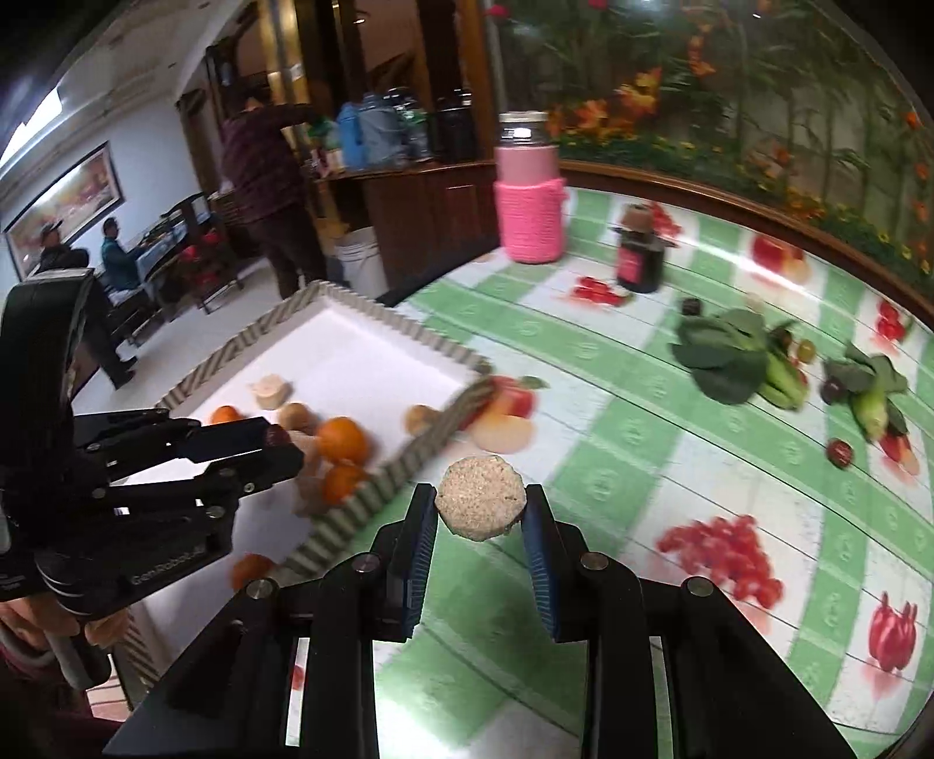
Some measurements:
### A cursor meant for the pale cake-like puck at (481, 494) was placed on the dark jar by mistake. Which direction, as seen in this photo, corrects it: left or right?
left

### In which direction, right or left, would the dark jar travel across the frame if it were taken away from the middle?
right

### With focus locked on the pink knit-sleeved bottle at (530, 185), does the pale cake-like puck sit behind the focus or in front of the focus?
in front of the focus

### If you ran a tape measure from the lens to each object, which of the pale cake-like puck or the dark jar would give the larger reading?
the dark jar

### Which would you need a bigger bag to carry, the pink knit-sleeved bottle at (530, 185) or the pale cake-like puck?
the pink knit-sleeved bottle

